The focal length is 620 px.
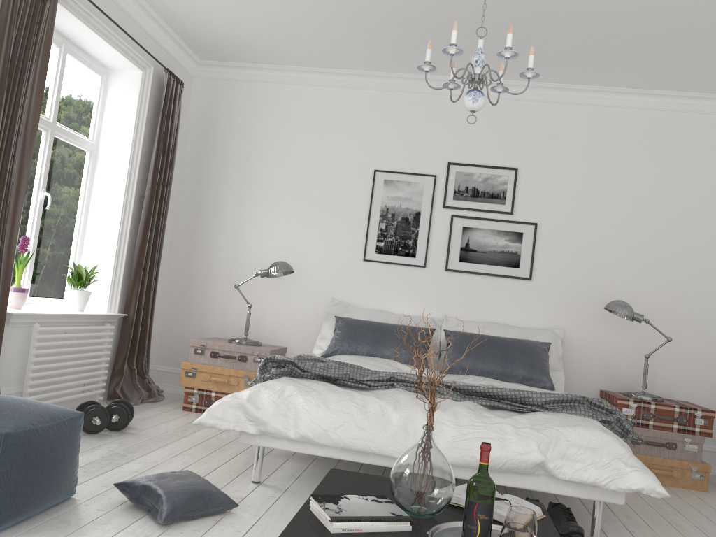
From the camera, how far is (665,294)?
5040mm

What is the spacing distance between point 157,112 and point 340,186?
5.42ft

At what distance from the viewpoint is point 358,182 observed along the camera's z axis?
216 inches

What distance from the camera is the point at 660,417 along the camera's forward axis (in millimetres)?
4283

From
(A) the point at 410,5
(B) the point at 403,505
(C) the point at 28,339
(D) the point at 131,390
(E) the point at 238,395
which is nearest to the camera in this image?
(B) the point at 403,505

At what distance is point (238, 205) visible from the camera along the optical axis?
5.61m

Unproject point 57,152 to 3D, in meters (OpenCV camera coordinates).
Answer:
(-2.19, -0.85, 4.52)

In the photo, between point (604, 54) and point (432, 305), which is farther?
point (432, 305)

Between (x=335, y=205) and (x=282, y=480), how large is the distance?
9.12 ft

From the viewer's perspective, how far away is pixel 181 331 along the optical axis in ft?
18.4

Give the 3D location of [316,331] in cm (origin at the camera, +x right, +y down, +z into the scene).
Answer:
(-36, 55, 542)

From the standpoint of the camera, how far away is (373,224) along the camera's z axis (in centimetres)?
542

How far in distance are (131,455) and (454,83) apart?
8.69 feet

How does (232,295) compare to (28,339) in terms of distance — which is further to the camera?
(232,295)

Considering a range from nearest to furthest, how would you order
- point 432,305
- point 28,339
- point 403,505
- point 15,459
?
point 403,505 → point 15,459 → point 28,339 → point 432,305

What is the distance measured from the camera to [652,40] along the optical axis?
427 centimetres

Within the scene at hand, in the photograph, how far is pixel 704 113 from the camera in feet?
16.7

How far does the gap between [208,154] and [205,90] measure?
60cm

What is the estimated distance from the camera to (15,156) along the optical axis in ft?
11.5

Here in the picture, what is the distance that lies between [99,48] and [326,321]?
2.69m

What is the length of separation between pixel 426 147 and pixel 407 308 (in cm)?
141

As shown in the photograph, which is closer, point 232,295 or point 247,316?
point 247,316

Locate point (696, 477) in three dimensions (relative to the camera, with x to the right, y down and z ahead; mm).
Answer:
(2317, 1427, 4241)
